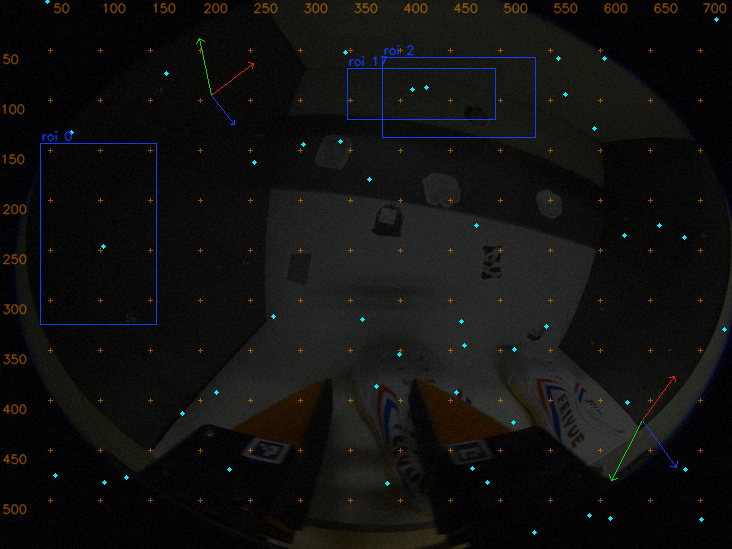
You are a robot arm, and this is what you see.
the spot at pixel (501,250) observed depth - 250 mm
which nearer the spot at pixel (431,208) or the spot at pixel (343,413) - the spot at pixel (343,413)
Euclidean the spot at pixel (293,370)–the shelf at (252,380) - 45 mm
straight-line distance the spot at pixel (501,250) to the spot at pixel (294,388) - 272 mm
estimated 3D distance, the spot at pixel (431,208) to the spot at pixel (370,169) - 79 mm
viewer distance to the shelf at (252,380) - 186 mm
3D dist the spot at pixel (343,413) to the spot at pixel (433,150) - 294 mm
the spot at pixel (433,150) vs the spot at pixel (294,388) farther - the spot at pixel (433,150)
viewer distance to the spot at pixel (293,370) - 216 mm
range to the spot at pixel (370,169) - 232 mm
